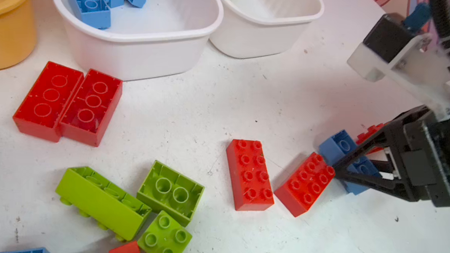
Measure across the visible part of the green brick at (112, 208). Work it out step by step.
Real size ≈ 6.4 cm
Opposite edges: (63, 176), (140, 227)
Apparent size = √((140 - 63)² + (227 - 176)²) = 92 px
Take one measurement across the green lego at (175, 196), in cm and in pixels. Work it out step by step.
Real size ≈ 4.8 cm
Opposite edges: (145, 180), (196, 208)
Apparent size = √((196 - 145)² + (208 - 180)²) = 58 px
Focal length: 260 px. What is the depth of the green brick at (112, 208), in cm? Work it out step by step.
Depth = focal length × real size / apparent size = 260 × 6.4 / 92 = 18.1 cm
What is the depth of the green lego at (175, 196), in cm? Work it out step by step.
Depth = focal length × real size / apparent size = 260 × 4.8 / 58 = 21.5 cm
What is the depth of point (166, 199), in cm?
21.5
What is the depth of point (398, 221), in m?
0.29
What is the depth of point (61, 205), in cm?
20.4
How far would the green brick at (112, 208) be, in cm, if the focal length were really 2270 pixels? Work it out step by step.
Depth = focal length × real size / apparent size = 2270 × 6.4 / 92 = 157.9 cm
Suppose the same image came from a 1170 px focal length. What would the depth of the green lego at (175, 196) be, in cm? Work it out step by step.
Depth = focal length × real size / apparent size = 1170 × 4.8 / 58 = 96.8 cm
